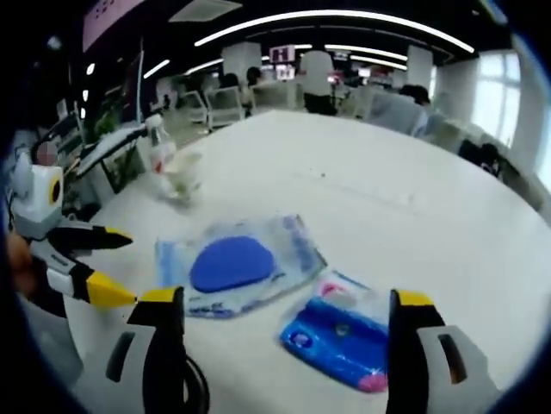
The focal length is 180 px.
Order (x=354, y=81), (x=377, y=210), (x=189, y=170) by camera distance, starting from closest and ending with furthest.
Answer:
(x=189, y=170) < (x=377, y=210) < (x=354, y=81)

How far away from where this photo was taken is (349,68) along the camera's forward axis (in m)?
2.188

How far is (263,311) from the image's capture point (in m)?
0.179

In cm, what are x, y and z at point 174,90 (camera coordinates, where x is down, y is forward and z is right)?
(-315.0, 342.3, -290.2)

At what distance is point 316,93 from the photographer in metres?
2.203

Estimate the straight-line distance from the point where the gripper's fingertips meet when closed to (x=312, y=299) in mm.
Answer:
29

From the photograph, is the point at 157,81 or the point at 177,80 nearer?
the point at 157,81

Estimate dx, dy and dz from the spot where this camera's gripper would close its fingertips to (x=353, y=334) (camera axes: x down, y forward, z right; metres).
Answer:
(0.064, 0.008, 0.055)

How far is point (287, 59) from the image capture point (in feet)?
7.669

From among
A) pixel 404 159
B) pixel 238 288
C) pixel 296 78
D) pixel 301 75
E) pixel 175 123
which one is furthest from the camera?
pixel 175 123

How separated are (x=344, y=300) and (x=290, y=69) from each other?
349.2 cm

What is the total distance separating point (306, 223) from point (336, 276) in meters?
0.098

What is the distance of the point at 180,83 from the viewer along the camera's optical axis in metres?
3.386

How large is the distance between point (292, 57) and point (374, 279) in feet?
11.102

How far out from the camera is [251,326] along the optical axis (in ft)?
0.542

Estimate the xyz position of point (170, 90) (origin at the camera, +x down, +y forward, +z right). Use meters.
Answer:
(-3.166, 3.345, -3.009)

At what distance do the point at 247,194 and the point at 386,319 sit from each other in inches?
11.73

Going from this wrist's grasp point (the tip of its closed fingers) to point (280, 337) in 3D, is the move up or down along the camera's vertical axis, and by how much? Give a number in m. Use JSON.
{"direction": "down", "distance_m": 0.068}

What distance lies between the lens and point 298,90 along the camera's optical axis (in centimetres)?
261.3

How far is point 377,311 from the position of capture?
0.423 feet

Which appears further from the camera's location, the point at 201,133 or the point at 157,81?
the point at 157,81

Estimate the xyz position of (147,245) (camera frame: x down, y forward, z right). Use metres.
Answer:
(0.061, 0.245, -0.234)

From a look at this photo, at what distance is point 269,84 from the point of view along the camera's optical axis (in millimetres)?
1699

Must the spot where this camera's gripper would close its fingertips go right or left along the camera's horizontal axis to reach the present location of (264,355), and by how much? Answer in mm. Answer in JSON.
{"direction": "left", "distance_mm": 30}

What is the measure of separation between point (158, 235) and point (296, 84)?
10.480 feet

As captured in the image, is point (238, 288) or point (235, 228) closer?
point (238, 288)

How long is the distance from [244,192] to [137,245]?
23.2 cm
